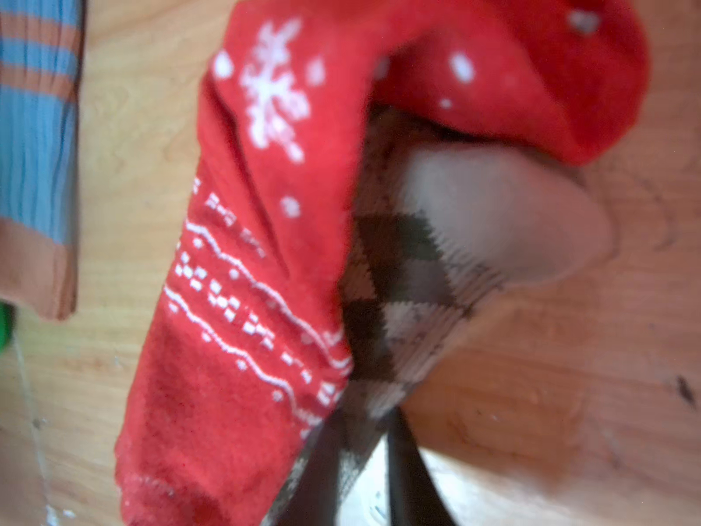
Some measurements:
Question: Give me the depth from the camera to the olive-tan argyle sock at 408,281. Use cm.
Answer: 8.8 centimeters

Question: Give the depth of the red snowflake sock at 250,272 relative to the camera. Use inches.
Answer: 3.9 inches

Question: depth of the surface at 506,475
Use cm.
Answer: 8.7 centimeters

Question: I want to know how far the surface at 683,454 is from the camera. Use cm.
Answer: 7.0 centimeters

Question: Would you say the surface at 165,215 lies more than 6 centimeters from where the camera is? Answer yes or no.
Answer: yes

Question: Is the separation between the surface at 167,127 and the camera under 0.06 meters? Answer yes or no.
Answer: no

